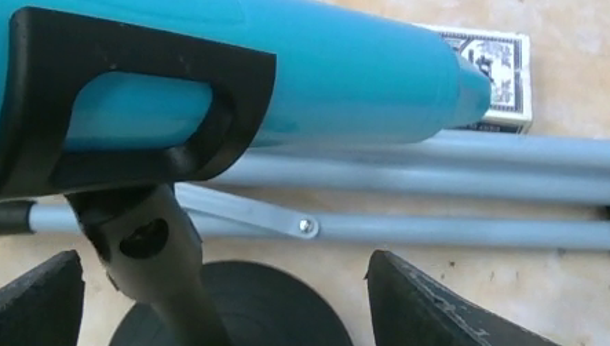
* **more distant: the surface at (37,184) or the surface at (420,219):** The surface at (420,219)
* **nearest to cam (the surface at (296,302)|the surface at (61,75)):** The surface at (61,75)
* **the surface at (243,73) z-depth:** 0.104 metres
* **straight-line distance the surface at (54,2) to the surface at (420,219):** 0.223 metres
